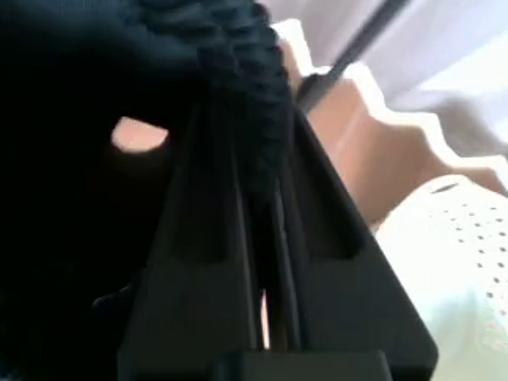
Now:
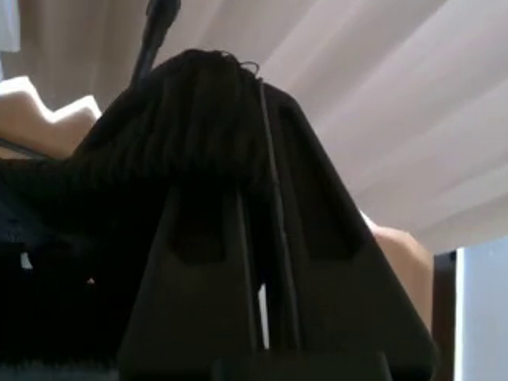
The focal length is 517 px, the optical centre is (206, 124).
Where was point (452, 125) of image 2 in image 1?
out of view
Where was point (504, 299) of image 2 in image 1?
out of view
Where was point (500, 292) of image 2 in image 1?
out of view
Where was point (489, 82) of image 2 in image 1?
out of view
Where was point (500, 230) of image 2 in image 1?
out of view
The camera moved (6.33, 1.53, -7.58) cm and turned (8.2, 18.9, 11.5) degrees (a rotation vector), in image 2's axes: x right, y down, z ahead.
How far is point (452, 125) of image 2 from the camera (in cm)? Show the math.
In image 1: out of view, so can't triangulate
Depth ≈ 98.1 cm
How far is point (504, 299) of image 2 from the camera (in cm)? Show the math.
In image 1: out of view, so can't triangulate
Depth ≈ 121.0 cm
